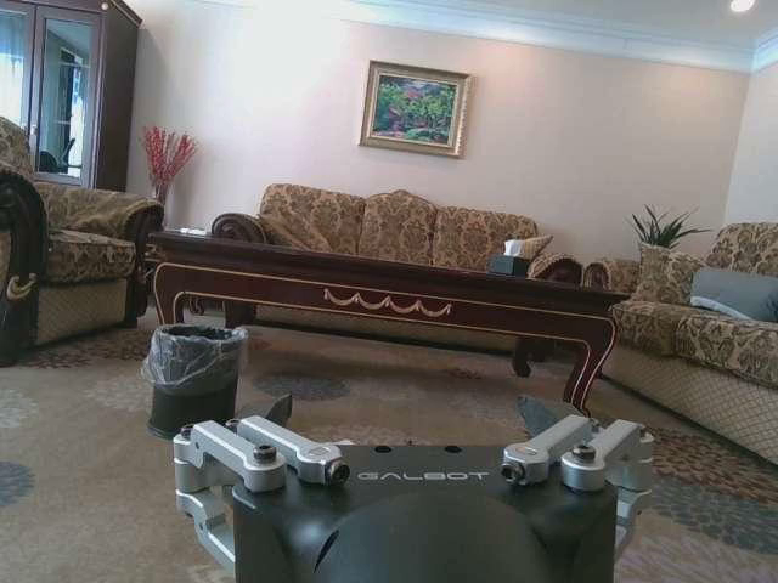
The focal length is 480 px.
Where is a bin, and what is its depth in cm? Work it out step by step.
Position in the image: (196, 378)
Edges: (151, 379), (237, 385)
Span in pixels = √((237 - 151)² + (385 - 379)²) = 86 px
Physical span ≈ 21.0 cm
Distance from the camera = focal length × physical span / span in pixels = 480 × 21.0 / 86 = 117.2 cm
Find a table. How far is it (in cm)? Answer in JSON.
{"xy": [389, 293], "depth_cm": 165.4}
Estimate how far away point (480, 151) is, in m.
3.653
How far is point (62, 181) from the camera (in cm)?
327.5
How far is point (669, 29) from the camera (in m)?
3.542
